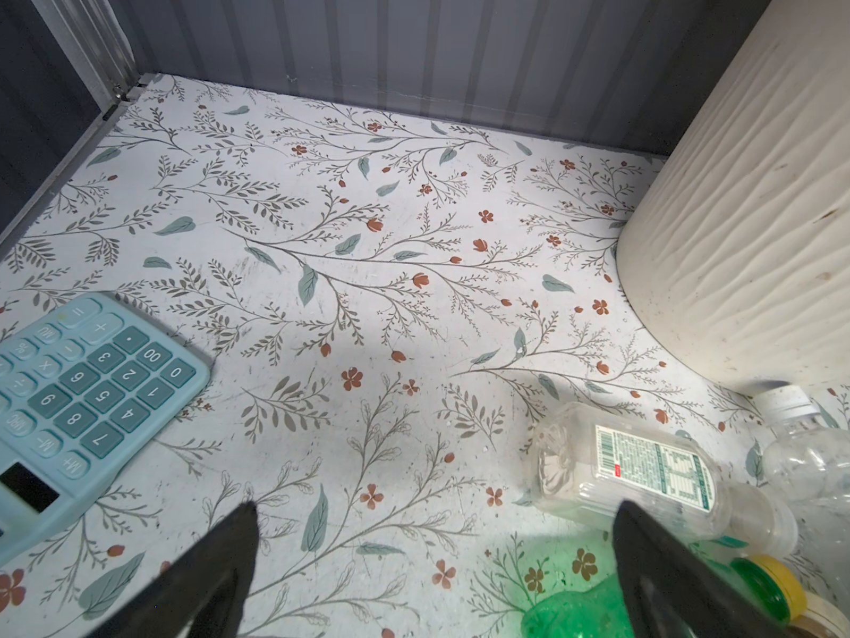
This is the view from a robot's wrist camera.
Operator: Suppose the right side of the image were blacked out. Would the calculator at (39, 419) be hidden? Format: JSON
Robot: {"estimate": "no"}
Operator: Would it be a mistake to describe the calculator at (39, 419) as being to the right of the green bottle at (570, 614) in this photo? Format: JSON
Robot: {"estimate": "yes"}
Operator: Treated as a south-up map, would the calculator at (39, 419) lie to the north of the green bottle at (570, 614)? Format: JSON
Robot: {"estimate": "no"}
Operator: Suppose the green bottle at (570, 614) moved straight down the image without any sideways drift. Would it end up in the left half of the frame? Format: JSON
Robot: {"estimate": "no"}
